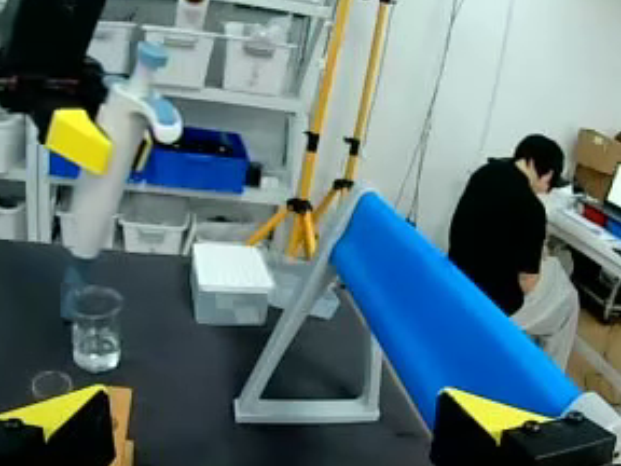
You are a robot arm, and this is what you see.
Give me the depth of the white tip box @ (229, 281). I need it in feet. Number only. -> 2.0
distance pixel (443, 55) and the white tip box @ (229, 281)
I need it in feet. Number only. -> 7.6
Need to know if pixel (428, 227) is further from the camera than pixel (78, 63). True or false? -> true
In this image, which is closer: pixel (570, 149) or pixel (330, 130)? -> pixel (330, 130)
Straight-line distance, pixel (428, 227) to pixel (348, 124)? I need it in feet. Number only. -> 2.9
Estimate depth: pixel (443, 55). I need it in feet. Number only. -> 8.0
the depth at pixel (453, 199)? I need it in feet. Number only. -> 9.3
